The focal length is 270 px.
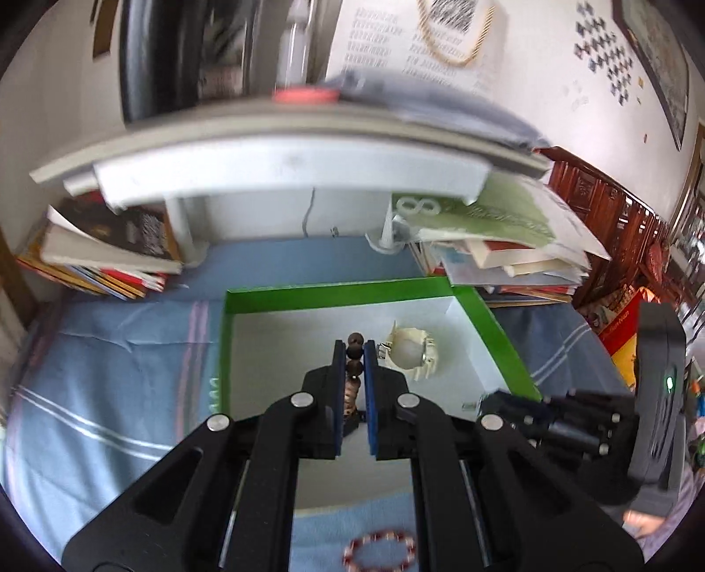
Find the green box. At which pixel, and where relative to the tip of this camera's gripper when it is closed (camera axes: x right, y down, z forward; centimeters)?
(335, 294), offset (-1.7, -1.9, 15.0)

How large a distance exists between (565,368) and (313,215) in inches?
19.02

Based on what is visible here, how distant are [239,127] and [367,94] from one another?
0.339 ft

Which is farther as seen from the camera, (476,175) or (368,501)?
(368,501)

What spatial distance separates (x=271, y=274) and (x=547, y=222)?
1.274 feet

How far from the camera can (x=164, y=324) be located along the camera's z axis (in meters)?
0.277

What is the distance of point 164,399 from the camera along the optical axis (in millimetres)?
213

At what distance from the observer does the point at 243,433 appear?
67 mm

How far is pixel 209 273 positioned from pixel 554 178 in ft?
2.627

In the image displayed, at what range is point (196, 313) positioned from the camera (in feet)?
0.976

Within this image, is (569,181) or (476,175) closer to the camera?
(476,175)

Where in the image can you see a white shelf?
[282,163]

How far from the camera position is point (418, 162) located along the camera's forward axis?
0.143 metres

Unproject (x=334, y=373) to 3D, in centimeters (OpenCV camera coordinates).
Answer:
(-0.7, 3.4, 9.4)

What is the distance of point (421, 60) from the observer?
22.6cm

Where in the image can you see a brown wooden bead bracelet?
(354, 368)

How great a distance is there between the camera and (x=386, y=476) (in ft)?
0.642

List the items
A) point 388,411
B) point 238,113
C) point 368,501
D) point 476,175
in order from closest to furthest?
point 388,411 < point 238,113 < point 476,175 < point 368,501

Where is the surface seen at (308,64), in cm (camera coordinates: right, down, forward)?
(-4.4, -21.7, 20.7)

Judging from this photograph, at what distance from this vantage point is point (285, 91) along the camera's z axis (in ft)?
0.596
